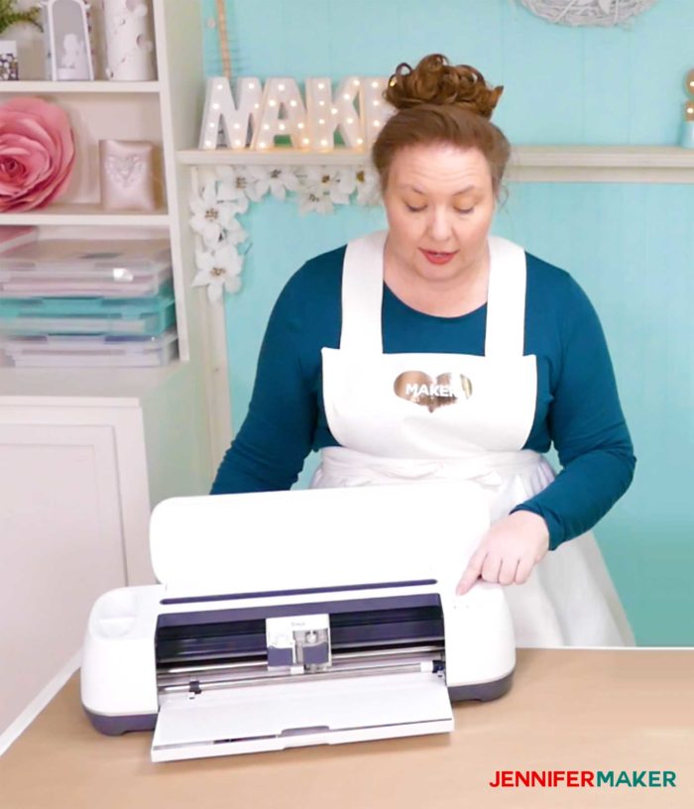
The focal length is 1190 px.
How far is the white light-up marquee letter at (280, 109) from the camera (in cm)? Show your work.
Opposite edges: (271, 77), (271, 148)
True span: about 14.4 cm
Span in the image = 148 - 77 = 71 px
Depth = focal length * true span / span in the image = 1190 * 14.4 / 71 = 241.4 cm
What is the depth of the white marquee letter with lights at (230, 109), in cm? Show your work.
Opposite edges: (240, 78), (239, 150)
True span: about 14.6 cm
Span in the image = sqrt((240 - 239)^2 + (150 - 78)^2) = 72 px
Depth = focal length * true span / span in the image = 1190 * 14.6 / 72 = 241.3 cm
